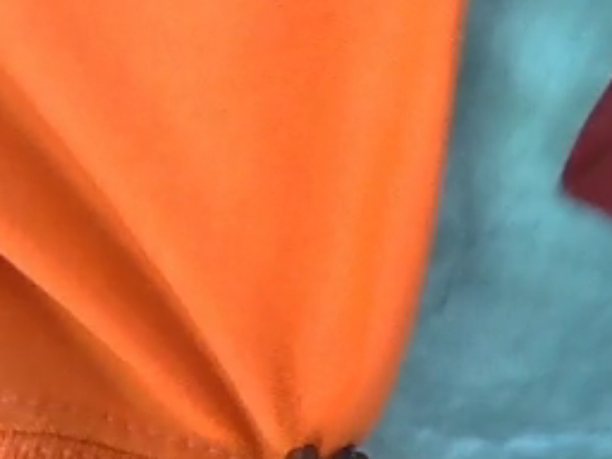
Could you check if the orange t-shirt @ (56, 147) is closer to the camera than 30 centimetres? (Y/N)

Y.

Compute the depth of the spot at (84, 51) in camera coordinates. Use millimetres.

~146 millimetres.

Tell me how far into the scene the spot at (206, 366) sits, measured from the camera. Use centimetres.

~15.7 centimetres.

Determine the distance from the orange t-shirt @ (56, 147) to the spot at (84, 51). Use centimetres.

~1.6 centimetres.

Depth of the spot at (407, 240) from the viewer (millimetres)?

~143 millimetres.

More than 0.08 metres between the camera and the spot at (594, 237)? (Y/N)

Y.

